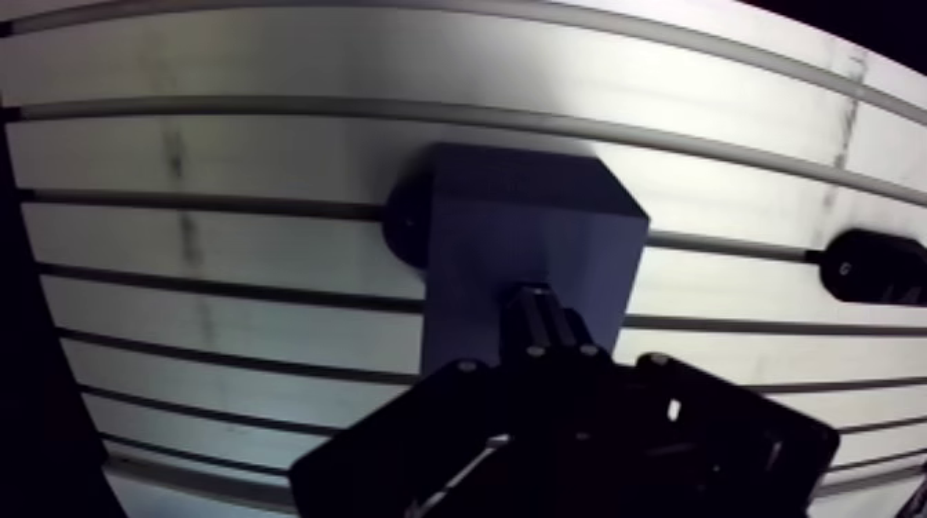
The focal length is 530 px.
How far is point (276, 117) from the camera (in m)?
0.225
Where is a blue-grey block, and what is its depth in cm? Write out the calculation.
Position in the image: (538, 219)
Endpoints: (428, 258), (637, 261)
Size in the image = sqrt((637 - 428)**2 + (261 - 258)**2) = 209 px
True size ~ 7.3 cm
Distance = focal length * true size / size in the image = 530 * 7.3 / 209 = 18.5 cm
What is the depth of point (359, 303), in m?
0.275
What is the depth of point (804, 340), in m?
0.282
